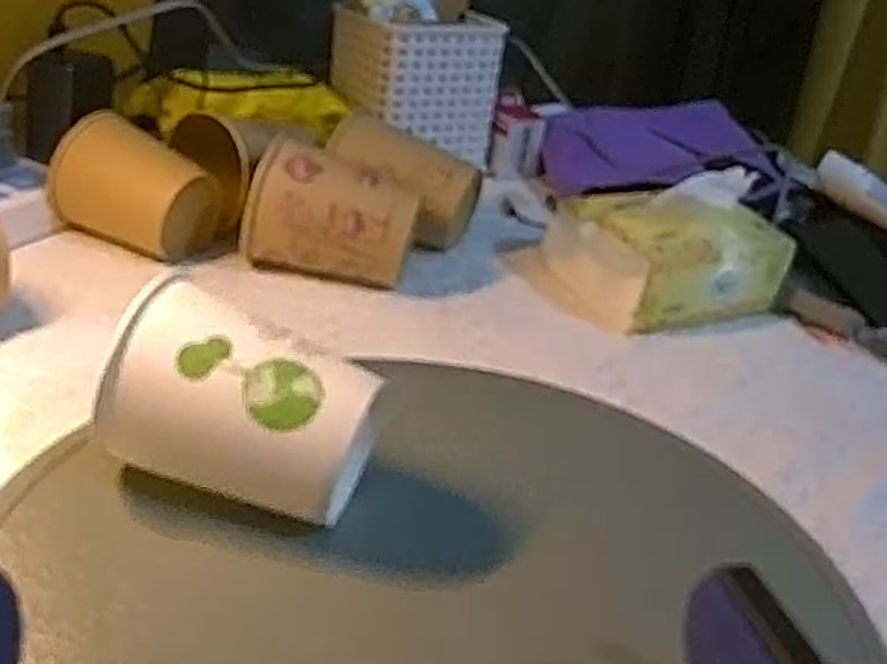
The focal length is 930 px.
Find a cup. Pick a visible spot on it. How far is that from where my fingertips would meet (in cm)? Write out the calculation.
Where the fingertips would meet: pixel (341, 573), depth ≈ 13.1 cm
Cup: pixel (212, 400), depth ≈ 28.2 cm
Ahead = object depth - fingertip depth = 28.2 - 13.1 = 15.1 cm
Right of the fingertips ≈ -4.0 cm
Down from the fingertips ≈ -1.4 cm
Distance = sqrt(ahead^2 + right^2 + down^2) = sqrt(15.1^2 + (-4.0)^2 + (-1.4)^2) = 15.7 cm
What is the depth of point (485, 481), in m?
0.346
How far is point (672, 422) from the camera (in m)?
0.402
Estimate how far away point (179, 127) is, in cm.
53.3
